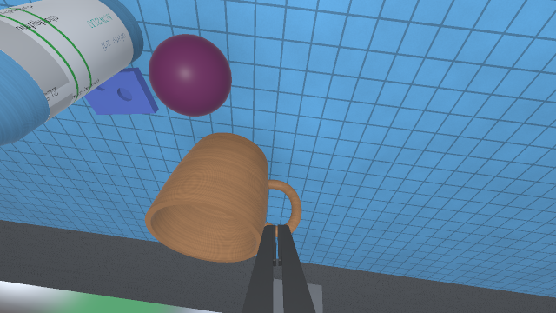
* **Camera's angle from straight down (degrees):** 43
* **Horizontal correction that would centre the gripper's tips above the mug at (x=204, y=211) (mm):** 88
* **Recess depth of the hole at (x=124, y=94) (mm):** 4
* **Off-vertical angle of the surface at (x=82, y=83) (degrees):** 0
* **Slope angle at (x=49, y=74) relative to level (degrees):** 90
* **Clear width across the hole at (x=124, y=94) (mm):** 13
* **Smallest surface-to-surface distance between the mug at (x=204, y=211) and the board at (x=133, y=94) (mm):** 46
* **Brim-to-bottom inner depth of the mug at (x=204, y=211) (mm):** 86
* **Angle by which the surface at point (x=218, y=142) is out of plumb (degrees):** 9
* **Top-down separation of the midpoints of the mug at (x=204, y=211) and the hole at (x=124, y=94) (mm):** 117
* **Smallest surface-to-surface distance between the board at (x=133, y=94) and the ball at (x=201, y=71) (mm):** 35
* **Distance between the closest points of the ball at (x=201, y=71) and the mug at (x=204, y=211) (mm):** 37
